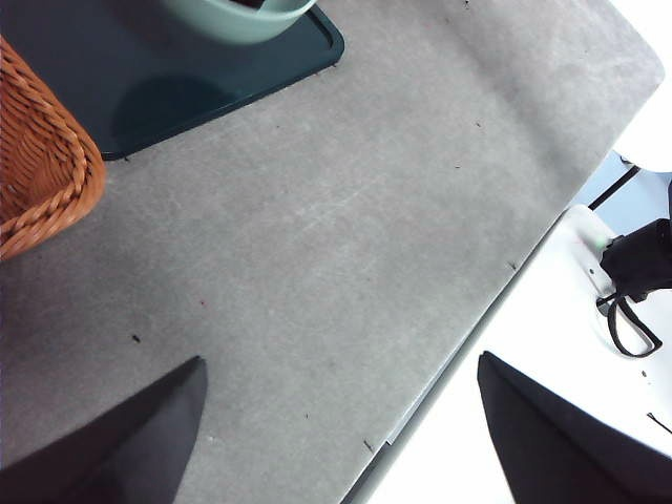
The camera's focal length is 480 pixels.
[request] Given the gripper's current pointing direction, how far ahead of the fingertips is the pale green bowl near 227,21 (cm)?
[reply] 19.7 centimetres.
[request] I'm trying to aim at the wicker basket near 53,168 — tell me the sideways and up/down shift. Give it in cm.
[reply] Left by 15.3 centimetres; up by 2.5 centimetres.
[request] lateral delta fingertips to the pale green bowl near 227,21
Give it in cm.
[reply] Left by 6.8 centimetres.
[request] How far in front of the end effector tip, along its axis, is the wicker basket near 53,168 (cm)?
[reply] 14.5 centimetres.
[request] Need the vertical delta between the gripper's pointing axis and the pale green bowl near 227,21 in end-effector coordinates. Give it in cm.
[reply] Up by 9.9 centimetres.
